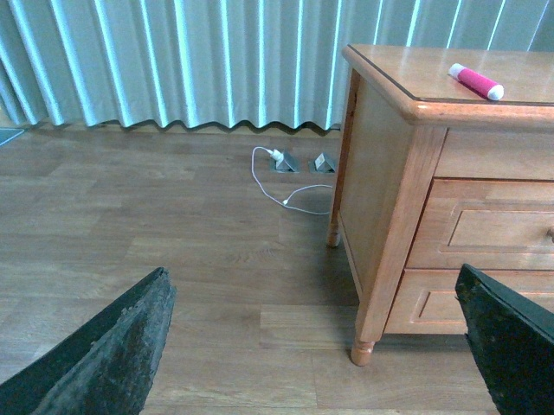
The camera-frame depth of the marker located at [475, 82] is 15.5 inches.
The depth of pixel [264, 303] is 31.3 inches.
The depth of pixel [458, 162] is 15.8 inches.
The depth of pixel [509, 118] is 14.1 inches.
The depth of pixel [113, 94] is 60.0 inches.
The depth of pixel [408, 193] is 16.8 inches.
